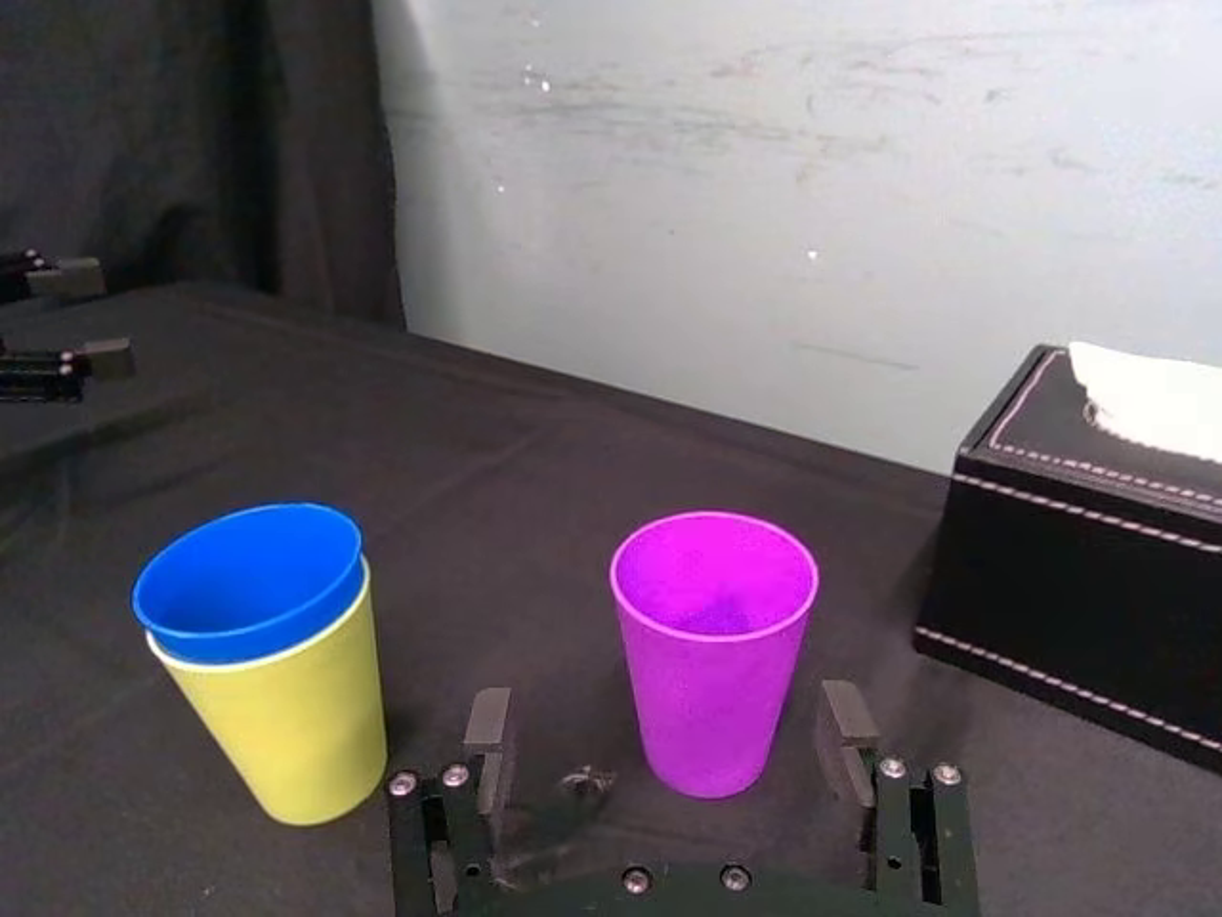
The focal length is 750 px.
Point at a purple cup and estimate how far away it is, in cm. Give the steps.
Location: (715, 591)
Endpoints: (656, 776), (732, 515)
Apparent span = √((732 - 656)² + (776 - 515)²) = 272 px
Real span ≈ 9.3 cm
Depth = focal length · real span / apparent span = 750 · 9.3 / 272 = 25.6 cm
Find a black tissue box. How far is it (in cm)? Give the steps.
Location: (1075, 587)
Endpoints: (1052, 702), (1155, 449)
Apparent span = √((1155 - 1052)² + (702 - 449)²) = 273 px
Real span ≈ 10.0 cm
Depth = focal length · real span / apparent span = 750 · 10.0 / 273 = 27.5 cm
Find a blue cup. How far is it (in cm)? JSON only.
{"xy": [260, 577], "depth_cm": 25.4}
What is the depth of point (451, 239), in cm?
97.7
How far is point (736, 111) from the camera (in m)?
0.675
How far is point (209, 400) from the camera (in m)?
0.551
